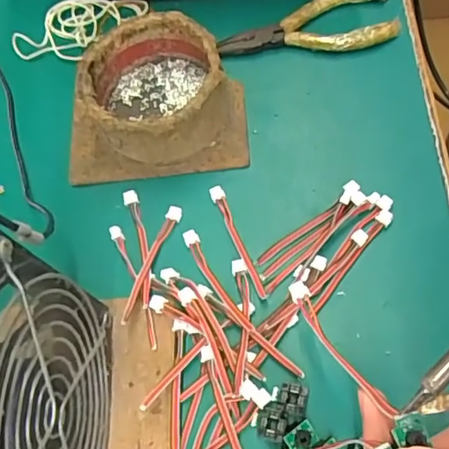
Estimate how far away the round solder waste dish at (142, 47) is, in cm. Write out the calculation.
Edge pixels: (77, 75), (224, 75)
Real size ~ 9.0 cm
Size in pixels = 224 - 77 = 147 px
Focal length ~ 530 px
Depth = focal length * real size / size in pixels = 530 * 9.0 / 147 = 32.4 cm
